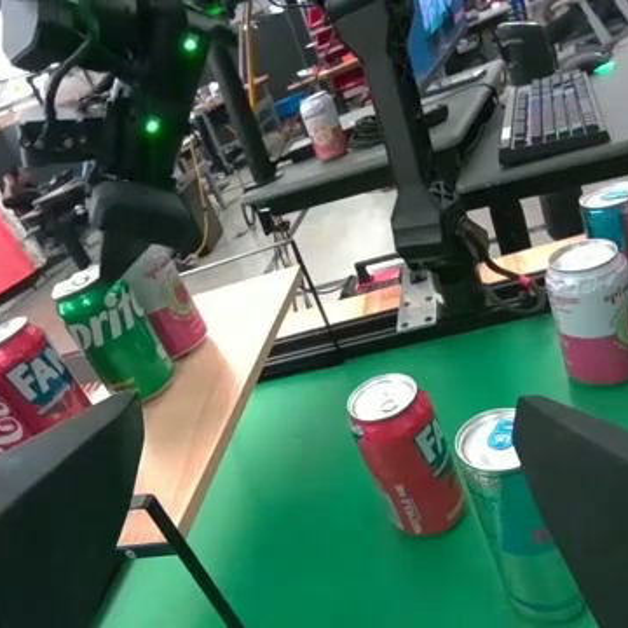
If this photo were mirrored horizontally, which would appear on the right, the red can located at [396, 428] or the pink-red can located at [13, 356]? the pink-red can
Which direction should the pink-red can located at [13, 356] be nudged, left or right, to bring it sideways toward the red can located at [396, 428] in the picture? right
